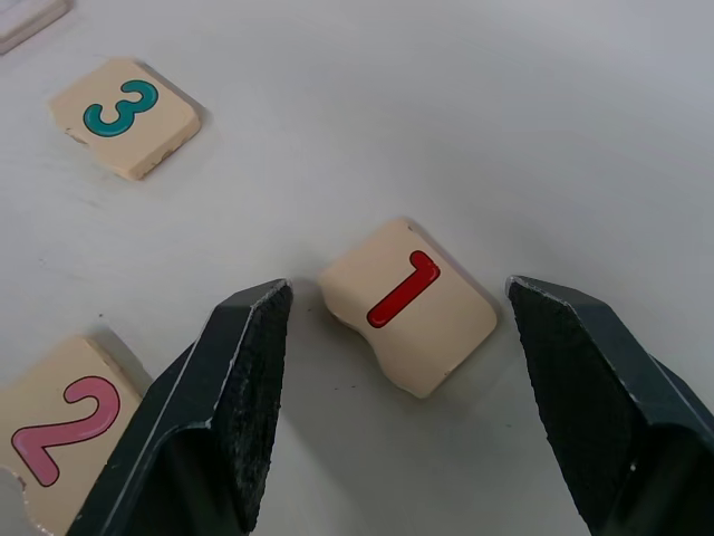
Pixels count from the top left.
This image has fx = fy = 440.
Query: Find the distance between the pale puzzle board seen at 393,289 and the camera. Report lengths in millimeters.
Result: 102 mm.
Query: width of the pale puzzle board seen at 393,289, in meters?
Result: 0.036 m.
